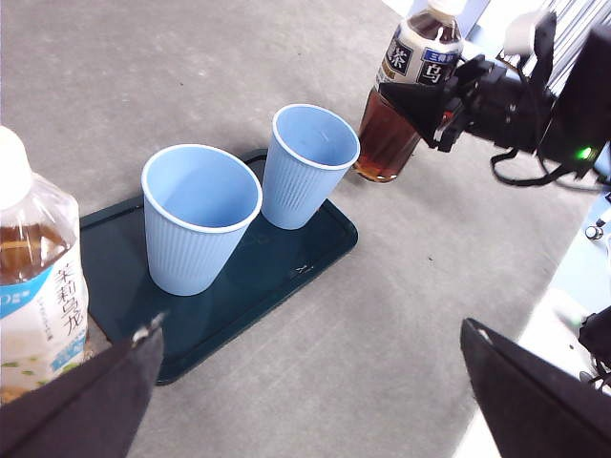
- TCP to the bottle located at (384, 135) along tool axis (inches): 14.8
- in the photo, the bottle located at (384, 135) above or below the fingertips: above
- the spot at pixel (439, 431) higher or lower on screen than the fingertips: lower
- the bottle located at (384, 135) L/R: right
